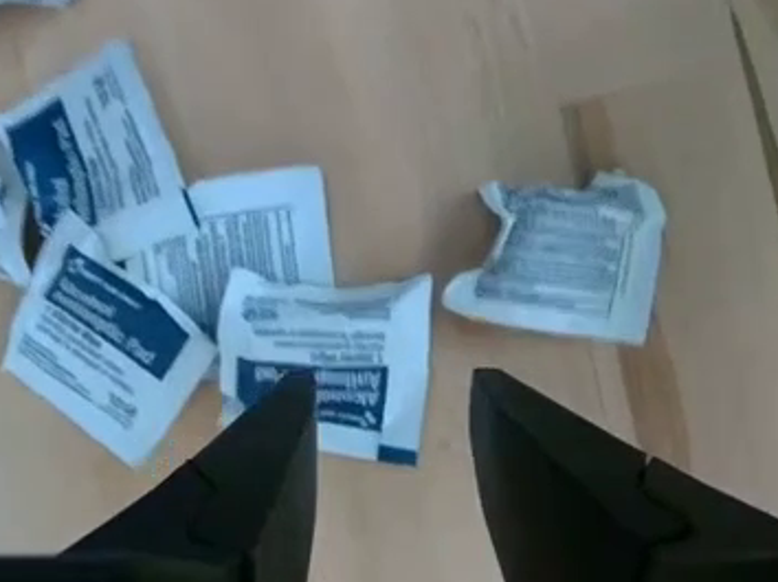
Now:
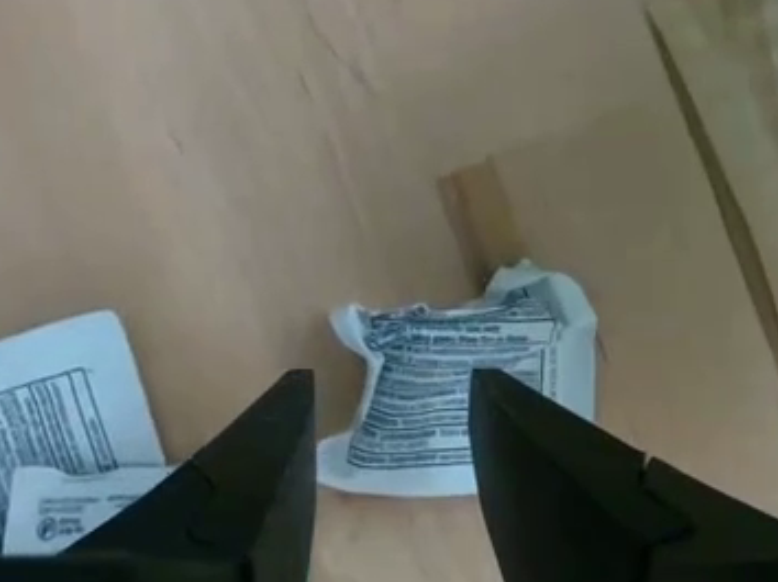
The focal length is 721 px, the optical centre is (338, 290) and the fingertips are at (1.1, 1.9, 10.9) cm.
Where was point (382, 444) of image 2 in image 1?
[502, 283]
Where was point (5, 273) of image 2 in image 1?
[235, 134]
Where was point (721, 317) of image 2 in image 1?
[755, 234]
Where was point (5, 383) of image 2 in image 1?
[233, 207]
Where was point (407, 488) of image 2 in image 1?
[514, 320]
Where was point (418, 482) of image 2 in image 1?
[523, 316]
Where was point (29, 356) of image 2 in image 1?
[252, 191]
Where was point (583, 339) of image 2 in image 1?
[654, 232]
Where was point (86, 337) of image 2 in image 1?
[294, 183]
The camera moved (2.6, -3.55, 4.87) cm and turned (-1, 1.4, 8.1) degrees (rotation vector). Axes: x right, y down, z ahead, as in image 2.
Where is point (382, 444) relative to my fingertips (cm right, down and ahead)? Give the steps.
Same point in image 1: (502, 283)
Lens distortion: small
With the camera's turn undone = (502, 283) rotated by (1, -1.4, -8.1) degrees = (480, 249)
Parallax in y = 249 - 444 = -195 px
Pixels from centre = 249 - 290 = -41 px
Depth = (focal length * move down - pixels from centre * move ahead) / parallax = (721 * (-3.55) - (-41) * 4.87) / (-195) = (-2559.55 - (-199.67)) / (-195) = -2359.88 / (-195) = 12.1 cm
Right of the camera = (x - centre x) * depth / focal length = (382 - 338) * 12.1 / 721 = 0.7 cm
Down from the camera = (y - centre y) * depth / focal length = (444 - 290) * 12.1 / 721 = 2.6 cm
Offset = (right, down, depth) - fingertips = (0.7, 2.6, 12.1) - (1.1, 1.9, 10.9) = (-0.4, 0.7, 1.2) cm
If I closed now, would that point be between the fingertips? maybe
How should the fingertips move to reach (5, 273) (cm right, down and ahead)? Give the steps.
Same point in image 1: (235, 134)
Lens distortion: small
With the camera's turn undone = (235, 134) rotated by (1, -1.4, -8.1) degrees = (195, 138)
Parallax in x = 195 - 5 = 190 px
Pixels from centre = 195 - 338 = -143 px
Depth = (focal length * move right - pixels from centre * move ahead) / parallax = (721 * 2.6 - (-143) * 4.87) / 190 = (1874.6 - (-696.41)) / 190 = 2571.01 / 190 = 13.5 cm
Right of the camera = (x - centre x) * depth / focal length = (5 - 338) * 13.5 / 721 = -6.2 cm
Down from the camera = (y - centre y) * depth / focal length = (273 - 290) * 13.5 / 721 = -0.3 cm
Offset = (right, down, depth) - fingertips = (-6.2, -0.3, 13.5) - (1.1, 1.9, 10.9) = (-7.3, -2.2, 2.6) cm
If I closed now, would that point be between the fingertips? no
